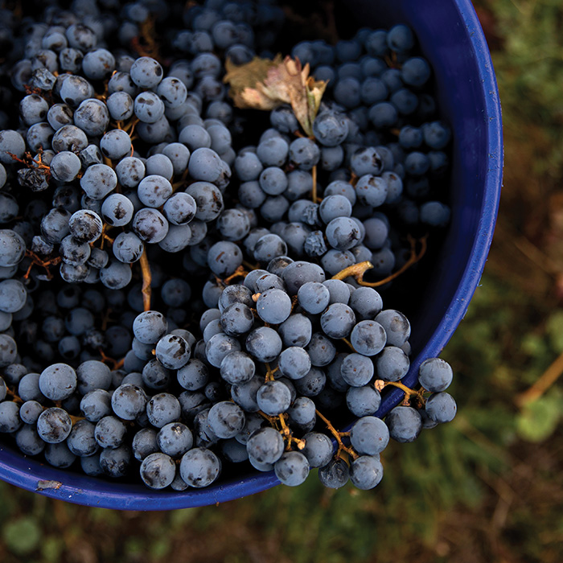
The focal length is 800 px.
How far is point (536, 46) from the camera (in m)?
0.53
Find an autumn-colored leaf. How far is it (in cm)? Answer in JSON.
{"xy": [277, 87], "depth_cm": 34.9}
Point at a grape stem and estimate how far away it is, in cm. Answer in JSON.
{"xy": [368, 265], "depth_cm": 31.0}
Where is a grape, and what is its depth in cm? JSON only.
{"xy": [369, 435], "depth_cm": 28.4}
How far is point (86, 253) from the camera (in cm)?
30.0
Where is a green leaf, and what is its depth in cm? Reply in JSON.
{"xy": [540, 417], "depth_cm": 51.2}
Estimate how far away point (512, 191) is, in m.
0.53
